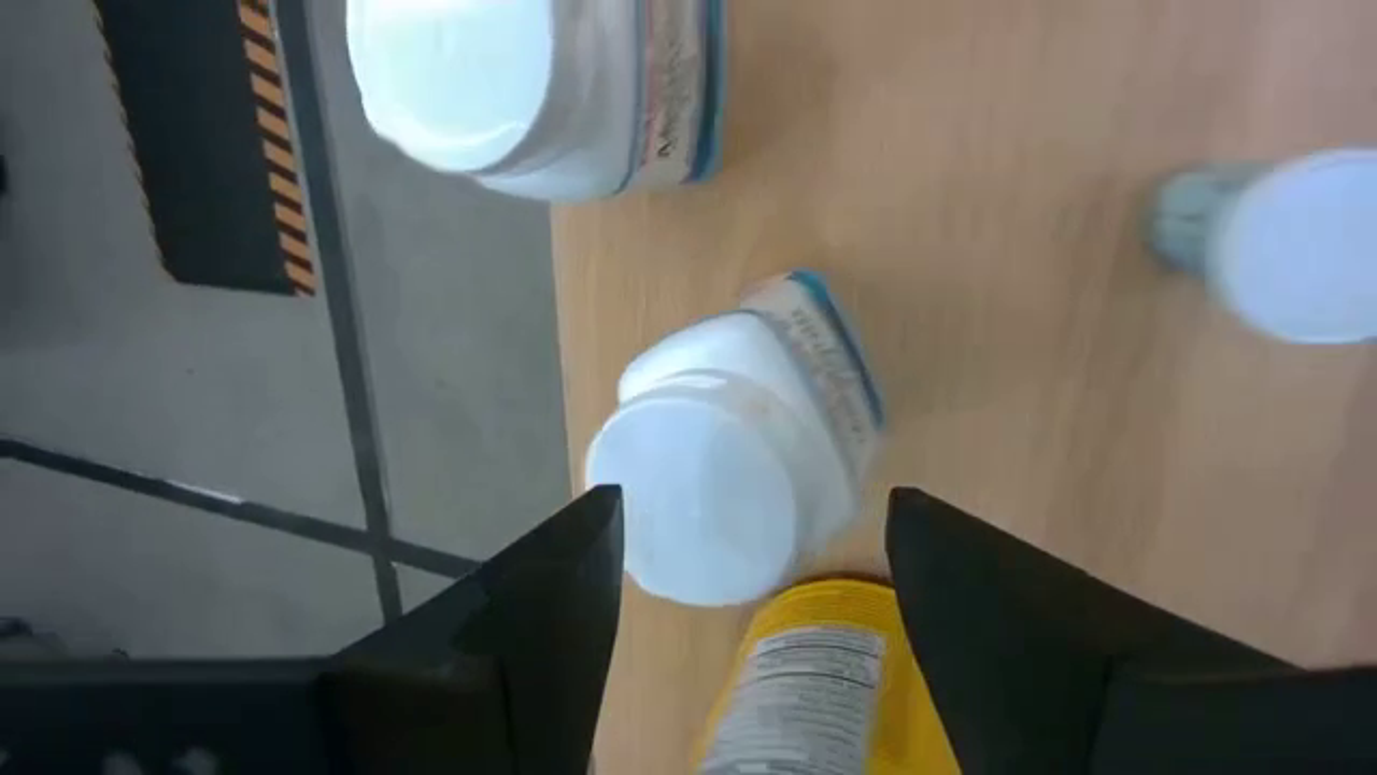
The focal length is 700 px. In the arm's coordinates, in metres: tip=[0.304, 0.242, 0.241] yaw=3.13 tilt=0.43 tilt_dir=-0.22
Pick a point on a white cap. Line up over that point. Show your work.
White cap: at (1294, 244)
Where the gripper would land: (867, 387)
Offset right in the picture ≈ 0.067 m
Offset up in the picture ≈ 0.042 m
Picture right, in the arm's axes = (cos(yaw), sin(yaw)) = (cos(3.13), sin(3.13)) = (-1.000, 0.012)
Picture up, in the arm's axes = (-sin(yaw), cos(yaw)) = (-0.012, -1.000)
Move = offset right × picture right + offset up × picture up = 0.067 × (-1.000, 0.012) + 0.042 × (-0.012, -1.000) = (-0.068, -0.041) m
New position = tip + move = (0.304, 0.242) + (-0.068, -0.041) = (0.236, 0.201) m
Length of the move = √((-0.068)² + (-0.041)²) = 0.079 m
Lined up to begin with (within 0.02 m)? 0.079 ≥ 0.02, so no
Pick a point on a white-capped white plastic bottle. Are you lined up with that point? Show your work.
White-capped white plastic bottle: at (543, 95)
Where the gripper would land: (867, 387)
Offset right in the picture ≈ -0.034 m
Offset up in the picture ≈ 0.063 m
Picture right, in the arm's axes = (cos(yaw), sin(yaw)) = (cos(3.13), sin(3.13)) = (-1.000, 0.012)
Picture up, in the arm's axes = (-sin(yaw), cos(yaw)) = (-0.012, -1.000)
Move = offset right × picture right + offset up × picture up = -0.034 × (-1.000, 0.012) + 0.063 × (-0.012, -1.000) = (0.033, -0.063) m
New position = tip + move = (0.304, 0.242) + (0.033, -0.063) = (0.337, 0.179) m
Length of the move = √(0.033² + (-0.063)²) = 0.071 m
Lined up (within 0.02 m)? 0.071 ≥ 0.02, so no
